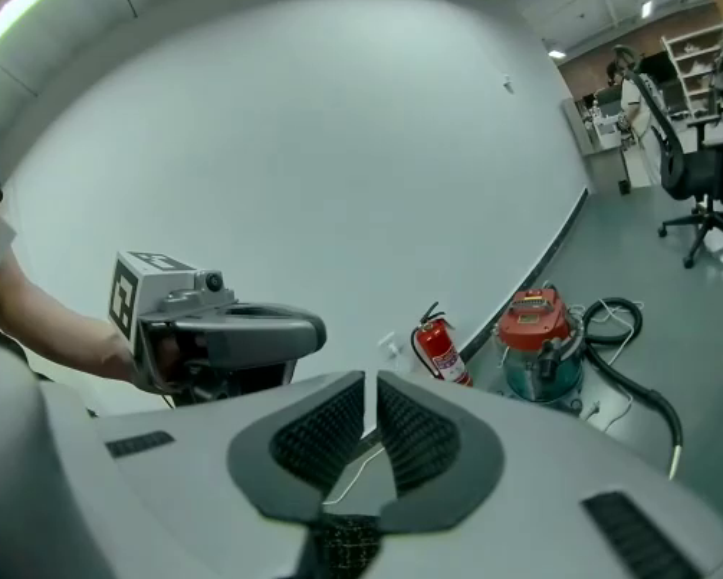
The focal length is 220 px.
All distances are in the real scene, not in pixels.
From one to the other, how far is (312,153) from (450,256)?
0.756 metres

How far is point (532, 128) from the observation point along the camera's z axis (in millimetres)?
1097

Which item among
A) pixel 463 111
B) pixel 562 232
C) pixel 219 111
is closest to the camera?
pixel 219 111

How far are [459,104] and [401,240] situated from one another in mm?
895

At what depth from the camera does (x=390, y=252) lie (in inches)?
34.16

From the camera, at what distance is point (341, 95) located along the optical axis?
69.8 cm

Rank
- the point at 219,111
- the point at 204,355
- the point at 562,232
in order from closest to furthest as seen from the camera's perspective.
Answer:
the point at 204,355 < the point at 219,111 < the point at 562,232

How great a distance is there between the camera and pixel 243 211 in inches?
26.68

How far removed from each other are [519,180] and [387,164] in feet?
3.156

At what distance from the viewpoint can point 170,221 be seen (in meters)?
0.598

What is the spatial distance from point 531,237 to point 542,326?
995 millimetres

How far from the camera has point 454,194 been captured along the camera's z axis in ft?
3.054

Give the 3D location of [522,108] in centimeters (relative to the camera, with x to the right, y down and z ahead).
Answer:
(121.5, -133.4, 104.6)

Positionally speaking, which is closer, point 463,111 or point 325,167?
point 325,167

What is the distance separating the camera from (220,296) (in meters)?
0.185

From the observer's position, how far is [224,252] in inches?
26.76

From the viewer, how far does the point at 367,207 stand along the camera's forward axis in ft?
2.661

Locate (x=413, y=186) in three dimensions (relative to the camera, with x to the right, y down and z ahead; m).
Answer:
(0.226, -0.449, 0.857)

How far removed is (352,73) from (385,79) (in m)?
0.165

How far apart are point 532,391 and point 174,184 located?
57.42 inches

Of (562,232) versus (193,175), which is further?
(562,232)

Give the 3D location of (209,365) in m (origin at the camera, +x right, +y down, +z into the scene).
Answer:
(-0.095, 0.049, 0.118)

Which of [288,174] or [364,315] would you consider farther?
[364,315]
